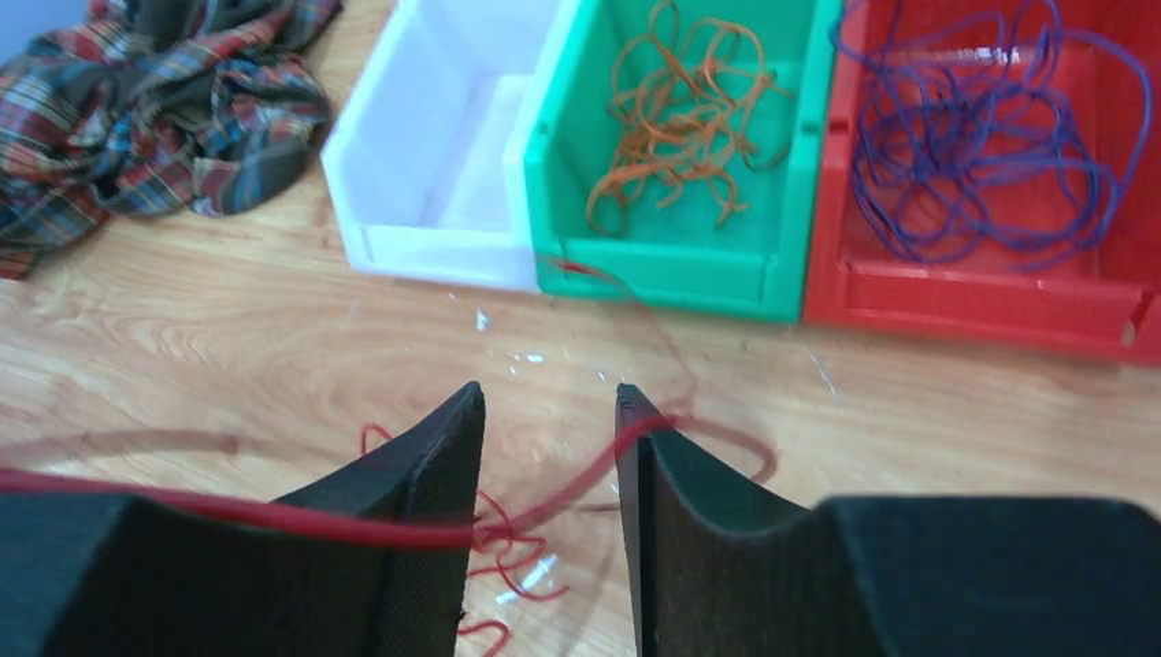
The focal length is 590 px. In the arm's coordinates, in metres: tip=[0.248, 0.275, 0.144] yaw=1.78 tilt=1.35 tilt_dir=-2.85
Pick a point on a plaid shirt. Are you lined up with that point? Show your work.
Plaid shirt: pixel (163, 101)
Going straight down, the gripper lands at: (658, 497)
Error right in the picture ≈ -0.330 m
Error up in the picture ≈ 0.282 m
Picture right, in the arm's axes = (cos(yaw), sin(yaw)) = (cos(1.78), sin(1.78)) = (-0.208, 0.978)
Picture up, in the arm's axes = (-sin(yaw), cos(yaw)) = (-0.978, -0.208)
Move = error right * picture right + error up * picture up = -0.330 * (-0.208, 0.978) + 0.282 * (-0.978, -0.208) = (-0.207, -0.381) m
Goal = tip + move = (0.248, 0.275) + (-0.207, -0.381) = (0.041, -0.106) m
Distance to move = sqrt((-0.207)^2 + (-0.381)^2) = 0.434 m
Lined up (within 0.02 m)? 0.434 >= 0.02, so no
